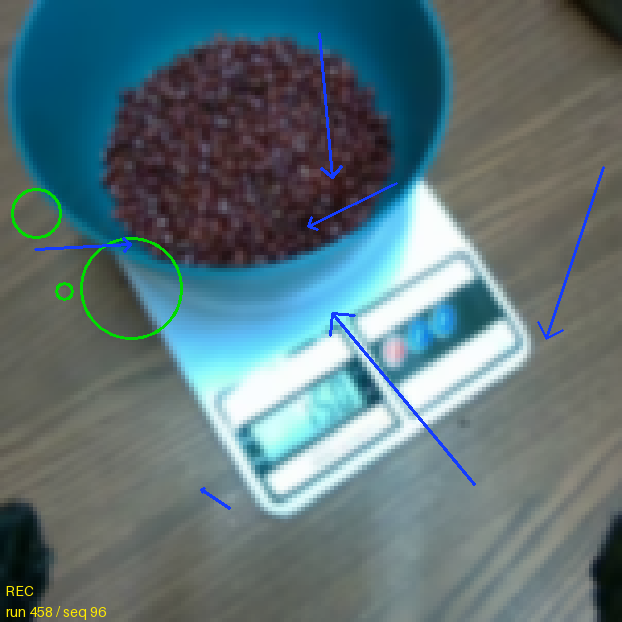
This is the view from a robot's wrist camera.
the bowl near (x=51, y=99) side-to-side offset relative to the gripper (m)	left by 0.12
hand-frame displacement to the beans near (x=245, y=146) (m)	left by 0.04, up by 0.03 and forward by 0.21
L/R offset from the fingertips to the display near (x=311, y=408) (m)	left by 0.01
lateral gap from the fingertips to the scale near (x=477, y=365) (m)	right by 0.07
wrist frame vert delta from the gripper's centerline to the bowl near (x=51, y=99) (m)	up by 0.05
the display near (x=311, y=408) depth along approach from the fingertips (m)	0.16
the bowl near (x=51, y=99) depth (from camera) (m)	0.24
